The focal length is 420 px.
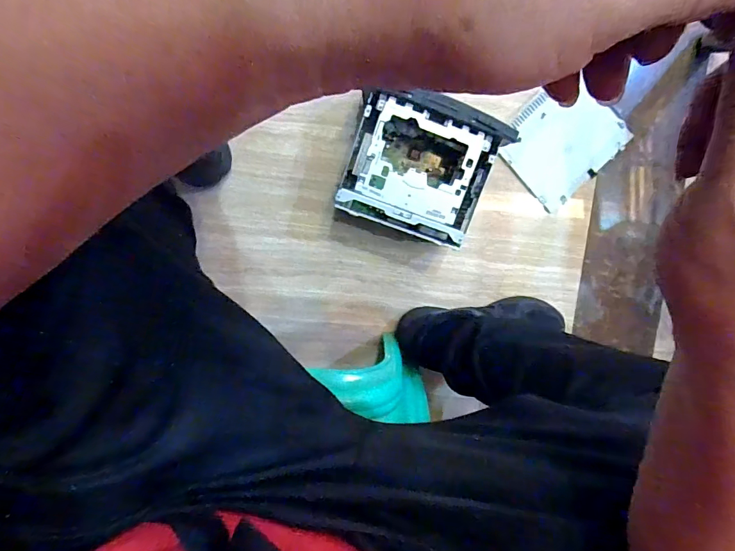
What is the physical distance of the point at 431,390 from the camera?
726mm

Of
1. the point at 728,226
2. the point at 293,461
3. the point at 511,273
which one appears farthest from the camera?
the point at 511,273

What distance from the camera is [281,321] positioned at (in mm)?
666

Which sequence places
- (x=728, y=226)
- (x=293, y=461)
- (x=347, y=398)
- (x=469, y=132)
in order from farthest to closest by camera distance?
(x=469, y=132) > (x=347, y=398) > (x=293, y=461) > (x=728, y=226)

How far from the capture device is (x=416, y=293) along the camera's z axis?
2.229 feet

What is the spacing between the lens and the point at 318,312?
674 mm

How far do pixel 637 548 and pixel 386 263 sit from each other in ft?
1.575

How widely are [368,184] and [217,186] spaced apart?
0.230m

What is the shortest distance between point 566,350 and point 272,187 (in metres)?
0.458

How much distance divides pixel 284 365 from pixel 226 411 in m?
0.055

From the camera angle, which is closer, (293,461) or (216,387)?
(216,387)

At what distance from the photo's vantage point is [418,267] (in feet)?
2.201

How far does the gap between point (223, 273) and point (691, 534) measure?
59.5cm

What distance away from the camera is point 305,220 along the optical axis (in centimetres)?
65.8

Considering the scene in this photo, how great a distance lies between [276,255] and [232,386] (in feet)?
1.244

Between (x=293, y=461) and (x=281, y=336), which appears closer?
(x=293, y=461)

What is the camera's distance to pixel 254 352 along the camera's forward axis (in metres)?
0.308

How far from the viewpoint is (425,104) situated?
0.524 metres

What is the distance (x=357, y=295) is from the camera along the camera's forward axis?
2.216ft

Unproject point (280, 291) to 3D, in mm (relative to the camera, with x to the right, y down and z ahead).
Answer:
(-135, 24, 663)

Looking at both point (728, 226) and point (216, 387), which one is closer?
point (728, 226)

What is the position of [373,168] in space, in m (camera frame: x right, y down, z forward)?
(0.008, -0.138, 0.546)

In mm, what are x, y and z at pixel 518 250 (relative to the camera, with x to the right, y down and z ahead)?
(249, -41, 692)
